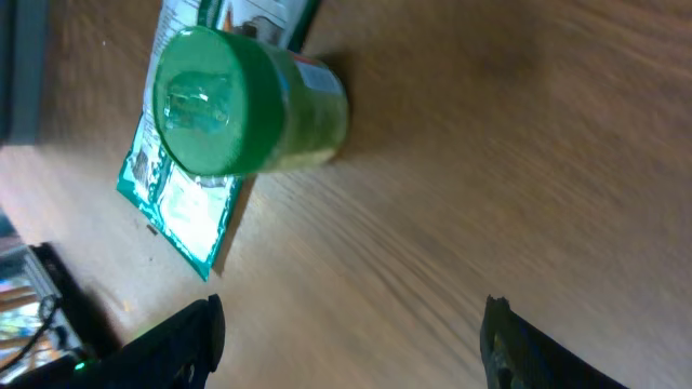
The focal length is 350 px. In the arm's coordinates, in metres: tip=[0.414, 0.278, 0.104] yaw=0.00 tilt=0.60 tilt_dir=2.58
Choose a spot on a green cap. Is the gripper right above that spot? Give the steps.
Green cap: at (220, 113)
Where the gripper would land: (446, 236)
Offset right in the picture ~ -0.075 m
Offset up in the picture ~ 0.061 m
Picture right, in the arm's axes = (cos(yaw), sin(yaw)) = (cos(0.00), sin(0.00)) = (1.000, 0.000)
Picture up, in the arm's axes = (-sin(yaw), cos(yaw)) = (0.000, 1.000)
Move = offset right * picture right + offset up * picture up = -0.075 * (1.000, 0.000) + 0.061 * (0.000, 1.000) = (-0.075, 0.061) m
Goal = tip + move = (0.414, 0.278) + (-0.075, 0.061) = (0.339, 0.339) m
Distance to move = sqrt((-0.075)**2 + 0.061**2) = 0.097 m
Lined up (within 0.02 m)? 0.097 >= 0.02, so no
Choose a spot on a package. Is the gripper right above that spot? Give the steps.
Package: at (186, 203)
Where the gripper would land: (446, 236)
Offset right in the picture ~ -0.202 m
Offset up in the picture ~ 0.004 m
Picture right, in the arm's axes = (cos(yaw), sin(yaw)) = (cos(0.00), sin(0.00)) = (1.000, 0.000)
Picture up, in the arm's axes = (-sin(yaw), cos(yaw)) = (0.000, 1.000)
Move = offset right * picture right + offset up * picture up = -0.202 * (1.000, 0.000) + 0.004 * (0.000, 1.000) = (-0.202, 0.004) m
Goal = tip + move = (0.414, 0.278) + (-0.202, 0.004) = (0.212, 0.282) m
Distance to move = sqrt((-0.202)**2 + 0.004**2) = 0.202 m
Lined up (within 0.02 m)? 0.202 >= 0.02, so no
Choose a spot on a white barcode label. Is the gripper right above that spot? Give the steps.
White barcode label: at (320, 80)
Where the gripper would land: (446, 236)
Offset right in the picture ~ -0.060 m
Offset up in the picture ~ 0.082 m
Picture right, in the arm's axes = (cos(yaw), sin(yaw)) = (cos(0.00), sin(0.00)) = (1.000, 0.000)
Picture up, in the arm's axes = (-sin(yaw), cos(yaw)) = (0.000, 1.000)
Move = offset right * picture right + offset up * picture up = -0.060 * (1.000, 0.000) + 0.082 * (0.000, 1.000) = (-0.060, 0.082) m
Goal = tip + move = (0.414, 0.278) + (-0.060, 0.082) = (0.354, 0.360) m
Distance to move = sqrt((-0.060)**2 + 0.082**2) = 0.102 m
Lined up (within 0.02 m)? 0.102 >= 0.02, so no
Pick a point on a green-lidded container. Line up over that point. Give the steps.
Green-lidded container: at (251, 104)
Where the gripper would land: (446, 236)
Offset right in the picture ~ -0.060 m
Offset up in the picture ~ 0.065 m
Picture right, in the arm's axes = (cos(yaw), sin(yaw)) = (cos(0.00), sin(0.00)) = (1.000, 0.000)
Picture up, in the arm's axes = (-sin(yaw), cos(yaw)) = (0.000, 1.000)
Move = offset right * picture right + offset up * picture up = -0.060 * (1.000, 0.000) + 0.065 * (0.000, 1.000) = (-0.060, 0.065) m
Goal = tip + move = (0.414, 0.278) + (-0.060, 0.065) = (0.354, 0.343) m
Distance to move = sqrt((-0.060)**2 + 0.065**2) = 0.088 m
Already lined up (within 0.02 m)? 0.088 >= 0.02, so no
